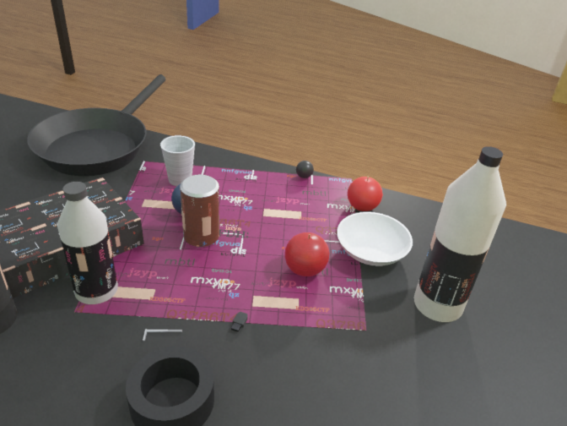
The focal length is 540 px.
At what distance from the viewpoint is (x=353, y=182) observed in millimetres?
1097

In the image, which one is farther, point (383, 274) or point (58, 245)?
point (383, 274)

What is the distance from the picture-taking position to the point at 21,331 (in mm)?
834

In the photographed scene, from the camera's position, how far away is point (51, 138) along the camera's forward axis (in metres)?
1.236

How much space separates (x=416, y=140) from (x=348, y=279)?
1943 millimetres

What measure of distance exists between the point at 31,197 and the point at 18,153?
0.171 m

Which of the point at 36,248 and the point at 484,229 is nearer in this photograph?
the point at 484,229

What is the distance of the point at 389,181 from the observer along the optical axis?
2437 mm

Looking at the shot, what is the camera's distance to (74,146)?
1.230 metres

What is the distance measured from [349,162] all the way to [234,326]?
70.08 inches

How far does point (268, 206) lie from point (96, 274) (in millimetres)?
383

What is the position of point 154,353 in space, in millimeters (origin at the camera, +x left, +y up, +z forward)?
(177, -195, 757)

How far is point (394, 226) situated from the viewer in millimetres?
1042

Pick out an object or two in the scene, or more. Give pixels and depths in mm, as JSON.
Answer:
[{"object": "USB stick", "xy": [239, 321], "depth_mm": 858}, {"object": "pan", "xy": [91, 137], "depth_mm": 1265}, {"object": "bottle", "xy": [461, 239], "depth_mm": 783}]

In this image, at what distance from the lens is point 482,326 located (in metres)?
0.889

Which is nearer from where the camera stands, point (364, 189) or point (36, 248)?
point (36, 248)

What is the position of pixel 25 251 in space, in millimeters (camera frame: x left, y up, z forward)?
(408, -61, 882)

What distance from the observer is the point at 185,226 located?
3.220ft
